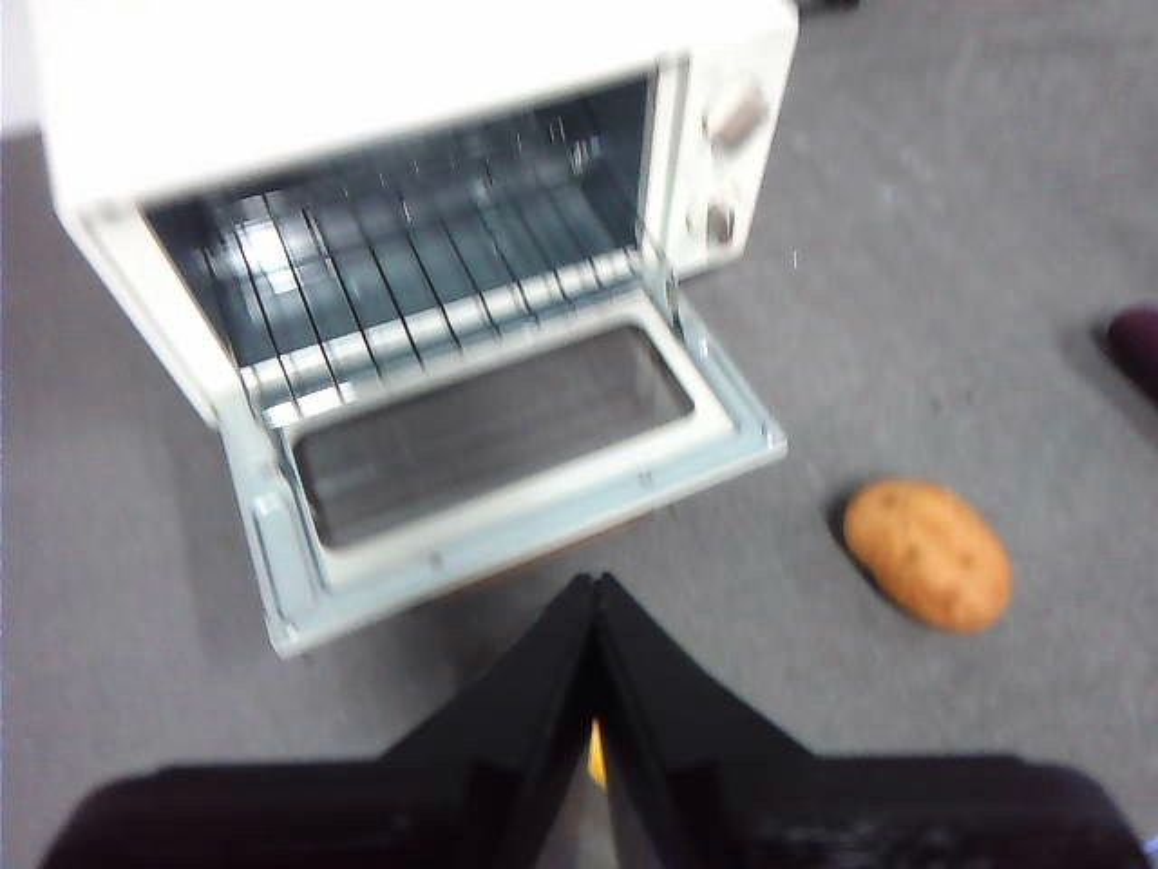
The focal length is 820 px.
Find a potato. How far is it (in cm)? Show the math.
Pixel: (927, 547)
Opposite edges: (887, 595), (973, 509)
Apparent span = √((973 - 887)² + (595 - 509)²) = 122 px
Physical span ≈ 6.4 cm
Depth = focal length · physical span / apparent span = 820 · 6.4 / 122 = 43.0 cm
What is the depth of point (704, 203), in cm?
50.9
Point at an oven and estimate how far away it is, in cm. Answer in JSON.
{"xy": [400, 239], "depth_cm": 56.2}
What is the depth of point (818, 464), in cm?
51.4
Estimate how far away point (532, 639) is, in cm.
10.5
